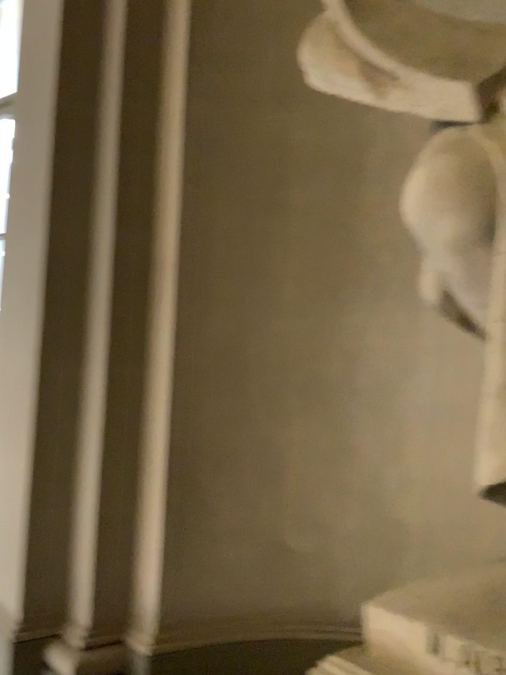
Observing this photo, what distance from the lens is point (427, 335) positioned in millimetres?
2448

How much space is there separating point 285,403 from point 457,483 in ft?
2.26

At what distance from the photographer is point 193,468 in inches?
95.0

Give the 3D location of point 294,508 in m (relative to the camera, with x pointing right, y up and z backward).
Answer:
(0.16, -0.64, -2.50)

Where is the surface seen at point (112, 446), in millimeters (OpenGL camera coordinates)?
(-517, -402, -2446)

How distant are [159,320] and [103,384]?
0.31 meters

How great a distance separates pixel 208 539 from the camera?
2.42m

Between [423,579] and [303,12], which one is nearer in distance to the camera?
[423,579]

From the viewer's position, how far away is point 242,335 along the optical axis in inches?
98.6

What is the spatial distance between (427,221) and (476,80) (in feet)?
1.01

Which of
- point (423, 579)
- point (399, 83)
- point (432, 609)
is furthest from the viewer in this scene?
point (423, 579)

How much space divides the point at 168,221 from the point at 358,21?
1.15 meters

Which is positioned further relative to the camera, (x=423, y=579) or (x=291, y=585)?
(x=291, y=585)

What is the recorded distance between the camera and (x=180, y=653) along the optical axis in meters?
2.32

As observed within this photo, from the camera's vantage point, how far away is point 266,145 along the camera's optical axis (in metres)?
2.56

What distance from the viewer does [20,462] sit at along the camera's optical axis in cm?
243

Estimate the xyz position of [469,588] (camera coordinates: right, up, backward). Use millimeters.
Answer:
(506, -585, -1539)

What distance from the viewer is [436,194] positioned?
49.0 inches

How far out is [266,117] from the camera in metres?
2.57

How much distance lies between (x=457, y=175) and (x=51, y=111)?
1.88 meters

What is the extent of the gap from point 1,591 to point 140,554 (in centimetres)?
54

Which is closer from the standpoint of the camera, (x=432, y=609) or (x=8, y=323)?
(x=432, y=609)

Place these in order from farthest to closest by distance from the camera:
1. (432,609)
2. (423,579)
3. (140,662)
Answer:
(140,662) > (423,579) > (432,609)
